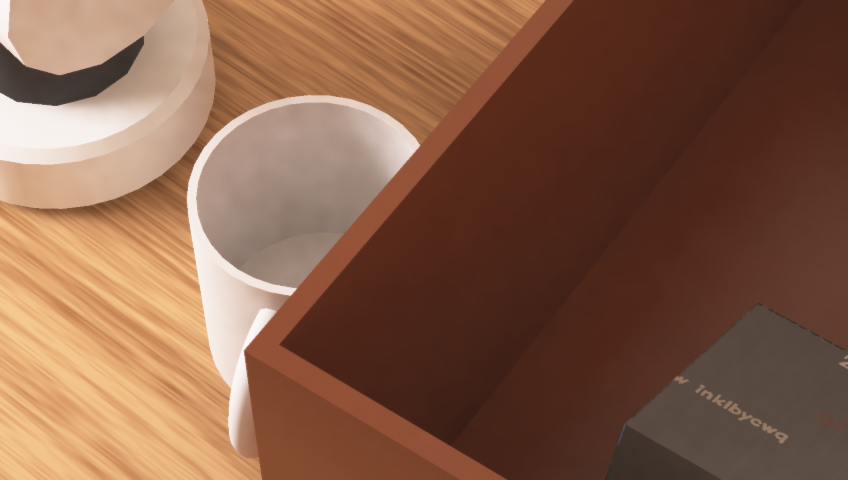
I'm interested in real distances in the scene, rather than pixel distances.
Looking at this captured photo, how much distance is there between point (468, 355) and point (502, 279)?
28 millimetres

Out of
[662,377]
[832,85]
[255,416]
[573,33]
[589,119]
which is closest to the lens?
[255,416]

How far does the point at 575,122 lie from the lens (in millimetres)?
832

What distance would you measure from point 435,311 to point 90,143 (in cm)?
17.6

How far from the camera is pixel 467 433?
88.5cm

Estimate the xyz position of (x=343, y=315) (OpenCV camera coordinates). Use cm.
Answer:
(-2.3, 2.1, 74.0)

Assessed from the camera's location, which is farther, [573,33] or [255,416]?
[573,33]

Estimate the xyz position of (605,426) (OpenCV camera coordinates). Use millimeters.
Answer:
(62, 64, 886)

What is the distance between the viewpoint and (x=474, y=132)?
0.759m

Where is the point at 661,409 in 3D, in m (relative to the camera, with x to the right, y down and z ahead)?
(0.071, 0.051, 0.779)

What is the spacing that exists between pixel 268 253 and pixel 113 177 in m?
0.062

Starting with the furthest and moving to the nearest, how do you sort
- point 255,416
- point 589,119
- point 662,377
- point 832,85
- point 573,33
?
point 832,85
point 662,377
point 589,119
point 573,33
point 255,416

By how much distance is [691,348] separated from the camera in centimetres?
90.3

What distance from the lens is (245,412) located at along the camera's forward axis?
0.827 meters

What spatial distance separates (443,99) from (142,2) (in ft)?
0.441

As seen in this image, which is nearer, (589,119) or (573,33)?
(573,33)

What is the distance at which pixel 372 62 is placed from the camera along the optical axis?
3.222ft

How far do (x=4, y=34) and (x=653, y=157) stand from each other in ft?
0.766

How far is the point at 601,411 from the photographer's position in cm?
88.9

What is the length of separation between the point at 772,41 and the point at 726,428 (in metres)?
0.244

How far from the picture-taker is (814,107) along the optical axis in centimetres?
96.2

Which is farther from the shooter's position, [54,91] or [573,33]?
[54,91]

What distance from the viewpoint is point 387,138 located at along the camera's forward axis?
872mm
